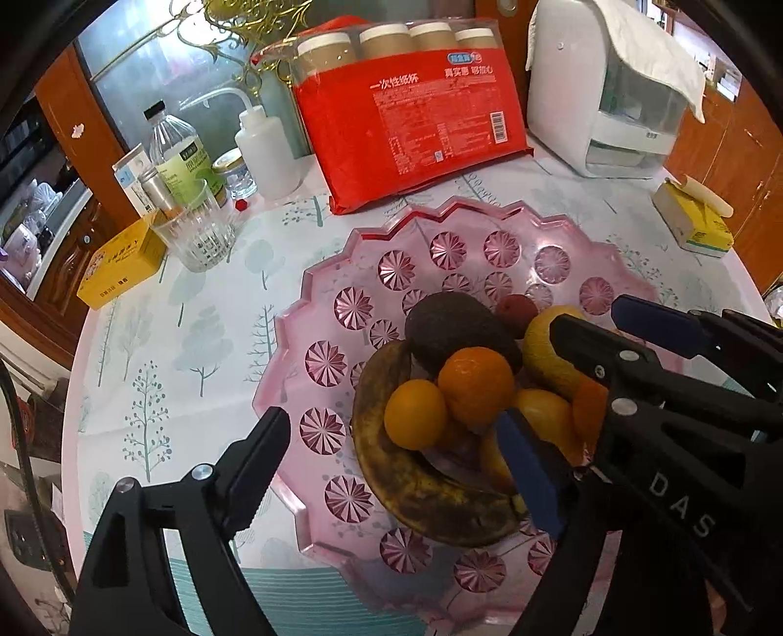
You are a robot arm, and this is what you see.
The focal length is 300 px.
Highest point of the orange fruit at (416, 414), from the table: 70 mm
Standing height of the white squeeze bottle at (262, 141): 116 mm
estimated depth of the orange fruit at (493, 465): 143 mm
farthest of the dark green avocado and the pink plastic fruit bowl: the pink plastic fruit bowl
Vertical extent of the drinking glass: 78 mm
